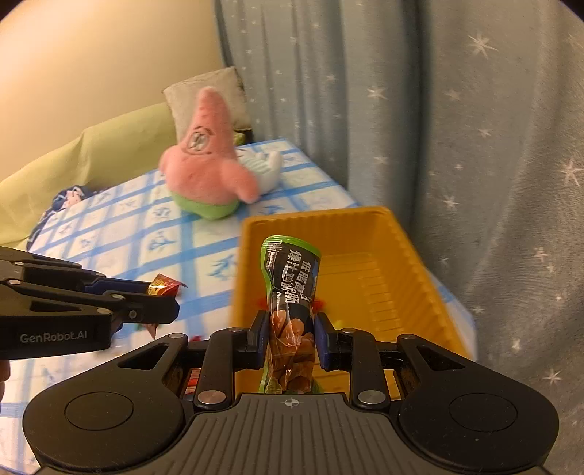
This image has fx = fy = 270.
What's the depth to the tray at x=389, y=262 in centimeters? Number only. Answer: 34.8
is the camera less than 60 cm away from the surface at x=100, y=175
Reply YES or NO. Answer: NO
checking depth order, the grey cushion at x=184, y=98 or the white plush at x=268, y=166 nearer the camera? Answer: white plush
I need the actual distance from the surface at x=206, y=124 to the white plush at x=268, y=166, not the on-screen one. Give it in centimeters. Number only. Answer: 16.9
